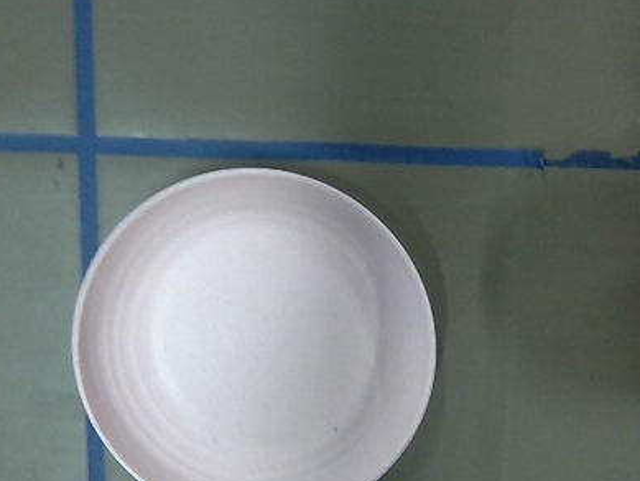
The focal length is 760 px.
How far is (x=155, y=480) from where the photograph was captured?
0.434 m

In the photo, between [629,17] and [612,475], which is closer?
[629,17]

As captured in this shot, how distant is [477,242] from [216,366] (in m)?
0.170

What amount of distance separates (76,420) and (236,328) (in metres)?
0.112

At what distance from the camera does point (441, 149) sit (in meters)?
0.437

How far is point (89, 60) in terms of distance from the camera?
0.434 m

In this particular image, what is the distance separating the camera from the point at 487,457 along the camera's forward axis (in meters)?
0.457

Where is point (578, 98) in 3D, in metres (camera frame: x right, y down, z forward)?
(0.148, -0.081, 0.434)

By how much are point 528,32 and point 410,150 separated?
9.3cm

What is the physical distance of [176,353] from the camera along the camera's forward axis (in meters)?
0.447

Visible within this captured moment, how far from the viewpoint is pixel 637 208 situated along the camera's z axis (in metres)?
0.440

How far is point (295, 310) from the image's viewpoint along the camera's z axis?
0.444m

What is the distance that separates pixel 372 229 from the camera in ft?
1.375

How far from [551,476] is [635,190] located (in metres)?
0.181

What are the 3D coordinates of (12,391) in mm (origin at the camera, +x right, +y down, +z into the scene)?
(-181, 89, 454)

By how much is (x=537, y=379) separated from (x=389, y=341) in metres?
0.095

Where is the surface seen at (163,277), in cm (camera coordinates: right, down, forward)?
(-8.9, 2.1, 43.9)

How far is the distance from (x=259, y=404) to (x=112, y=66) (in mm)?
209

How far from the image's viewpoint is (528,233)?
0.442 meters
